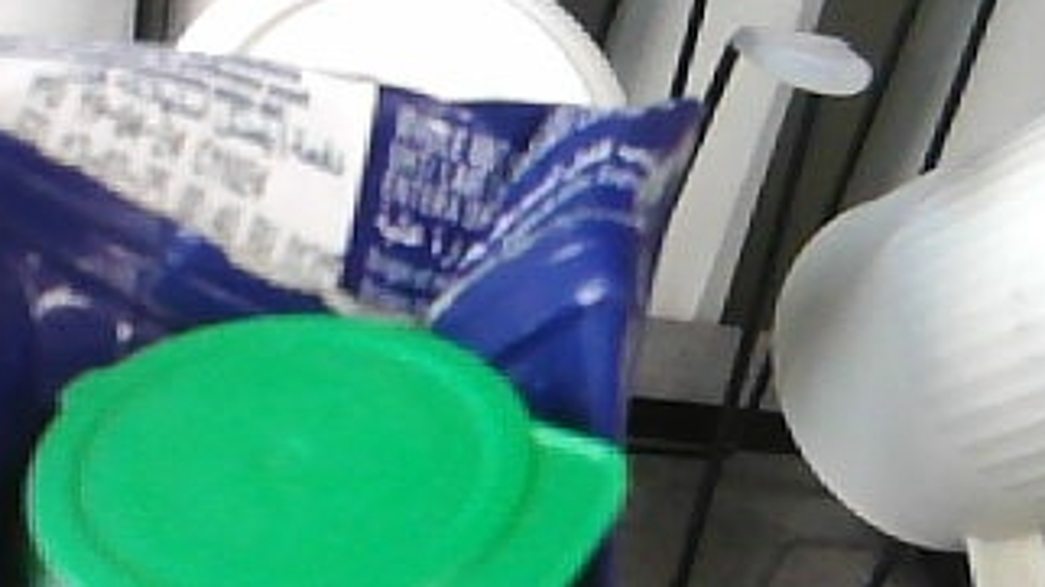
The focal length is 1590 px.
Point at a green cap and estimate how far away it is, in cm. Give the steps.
Location: (290, 507)
Edge pixels: (27, 507), (618, 507)
Apparent size = 618 − 27 = 591 px
True size ≈ 3.2 cm
Depth = focal length × true size ÷ apparent size = 1590 × 3.2 ÷ 591 = 8.6 cm
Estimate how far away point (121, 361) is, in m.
0.101
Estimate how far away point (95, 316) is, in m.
0.102
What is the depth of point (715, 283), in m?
0.536
